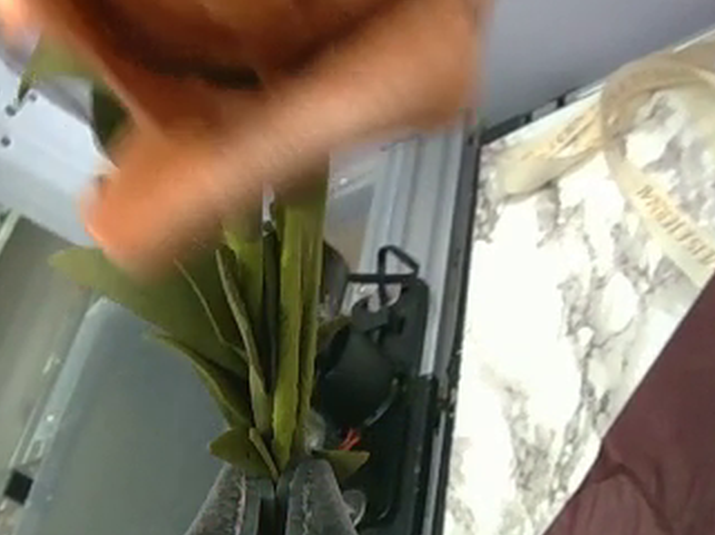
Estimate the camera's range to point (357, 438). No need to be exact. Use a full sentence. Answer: Looking through the camera, point (357, 438) is about 0.58m away.
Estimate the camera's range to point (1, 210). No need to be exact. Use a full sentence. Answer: Looking through the camera, point (1, 210) is about 2.51m away.
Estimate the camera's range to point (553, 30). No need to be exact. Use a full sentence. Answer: Looking through the camera, point (553, 30) is about 0.71m away.
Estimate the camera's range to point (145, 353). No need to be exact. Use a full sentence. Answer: Looking through the camera, point (145, 353) is about 0.90m away.
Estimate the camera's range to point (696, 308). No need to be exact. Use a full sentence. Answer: Looking through the camera, point (696, 308) is about 0.44m away.
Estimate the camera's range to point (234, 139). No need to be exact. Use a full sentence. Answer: Looking through the camera, point (234, 139) is about 0.12m away.
